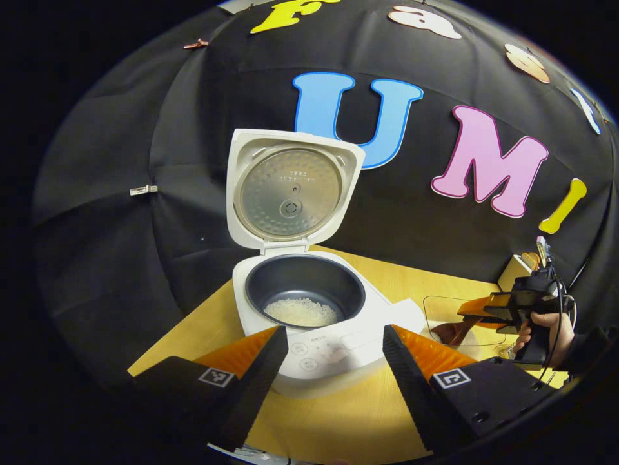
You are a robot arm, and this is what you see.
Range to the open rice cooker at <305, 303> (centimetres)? It's about 41.9 cm away.
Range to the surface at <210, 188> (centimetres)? It's about 66.4 cm away.
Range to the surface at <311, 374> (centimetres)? It's about 14.8 cm away.
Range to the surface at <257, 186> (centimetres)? It's about 32.8 cm away.
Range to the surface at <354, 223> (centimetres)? It's about 62.9 cm away.
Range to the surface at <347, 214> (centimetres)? It's about 61.6 cm away.
